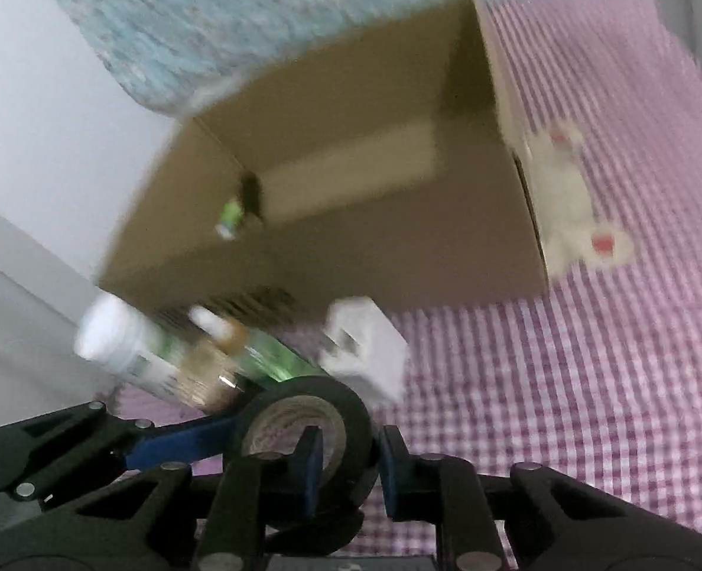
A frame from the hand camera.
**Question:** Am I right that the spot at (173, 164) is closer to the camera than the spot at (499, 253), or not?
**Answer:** No

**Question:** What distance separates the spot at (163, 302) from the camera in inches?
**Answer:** About 13.1 in from the camera.

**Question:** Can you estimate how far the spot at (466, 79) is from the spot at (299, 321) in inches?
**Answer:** Best guess: 10.0 in.

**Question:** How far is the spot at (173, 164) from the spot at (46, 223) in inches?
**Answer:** About 23.9 in apart.

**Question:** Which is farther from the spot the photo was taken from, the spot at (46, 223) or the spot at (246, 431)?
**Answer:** It's the spot at (46, 223).

